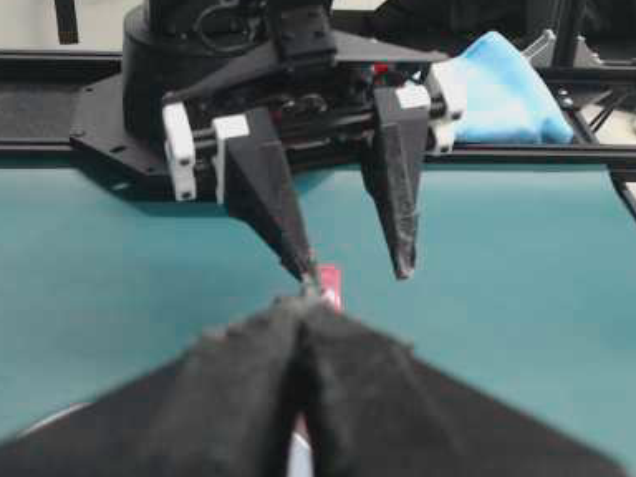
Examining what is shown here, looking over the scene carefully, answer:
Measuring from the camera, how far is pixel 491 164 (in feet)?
2.335

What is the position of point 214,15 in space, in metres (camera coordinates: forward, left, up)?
(0.625, 0.061, 0.131)

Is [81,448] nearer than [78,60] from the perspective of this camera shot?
Yes

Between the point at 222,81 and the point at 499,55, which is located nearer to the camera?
the point at 222,81

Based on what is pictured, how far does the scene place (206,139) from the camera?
441mm

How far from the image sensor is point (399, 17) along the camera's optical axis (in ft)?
5.510

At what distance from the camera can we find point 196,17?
2.087 ft

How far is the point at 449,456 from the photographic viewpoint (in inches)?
2.72

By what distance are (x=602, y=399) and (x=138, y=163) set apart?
31.1cm

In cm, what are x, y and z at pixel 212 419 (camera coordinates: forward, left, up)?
(7.7, 0.8, -1.3)

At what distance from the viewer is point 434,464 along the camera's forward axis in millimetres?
68

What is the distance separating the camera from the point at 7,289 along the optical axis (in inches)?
22.35

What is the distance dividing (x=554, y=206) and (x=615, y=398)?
18.0 cm

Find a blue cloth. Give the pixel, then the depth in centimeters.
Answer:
(497,90), 76.1 centimeters

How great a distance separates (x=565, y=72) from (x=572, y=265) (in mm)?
281

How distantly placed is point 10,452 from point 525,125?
2.274ft

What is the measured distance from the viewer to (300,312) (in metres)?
0.112

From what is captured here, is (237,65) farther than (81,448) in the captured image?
Yes
